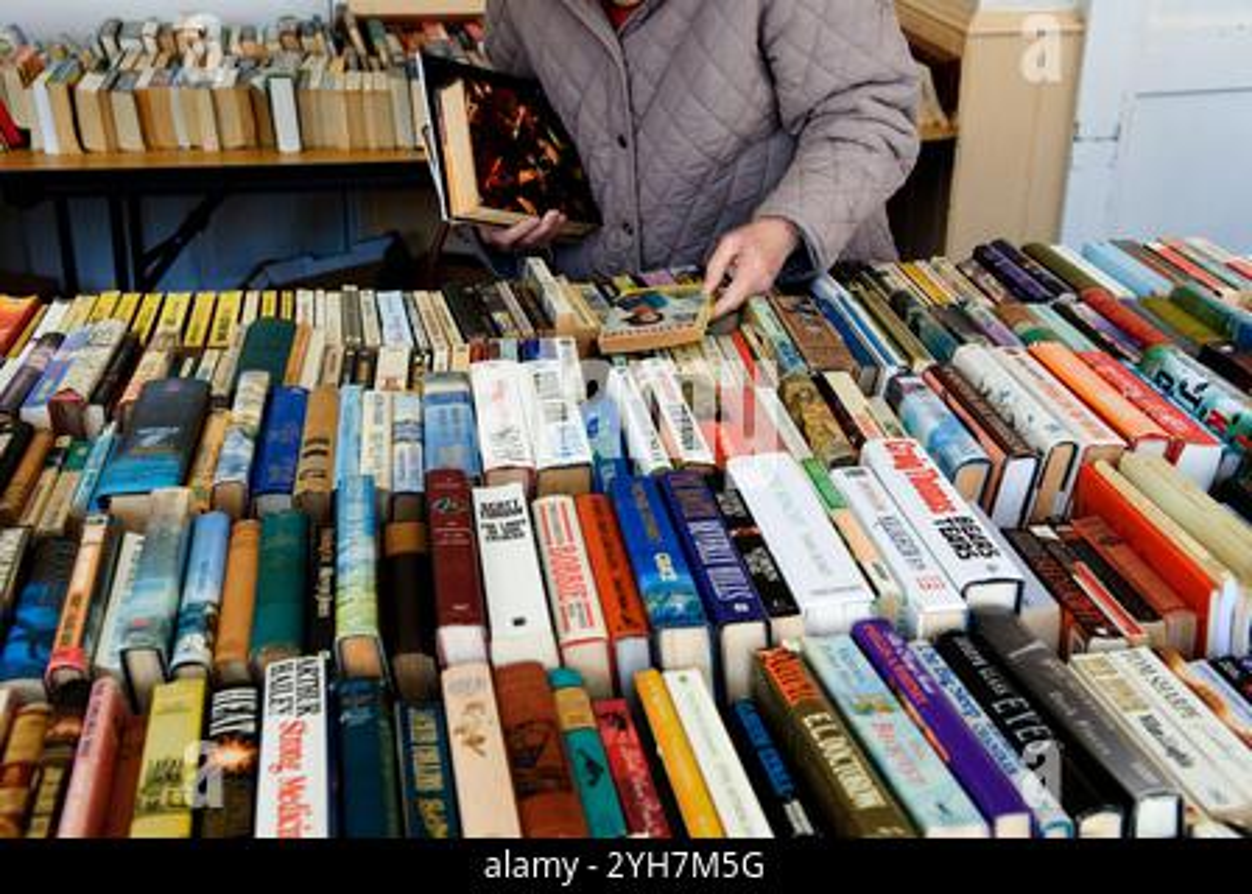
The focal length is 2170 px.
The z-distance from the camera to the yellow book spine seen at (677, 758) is 6.1 ft.
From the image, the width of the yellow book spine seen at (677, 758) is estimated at 0.1 ft.
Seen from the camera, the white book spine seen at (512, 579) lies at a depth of 6.7 ft.
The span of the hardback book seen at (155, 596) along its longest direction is 0.7 ft.
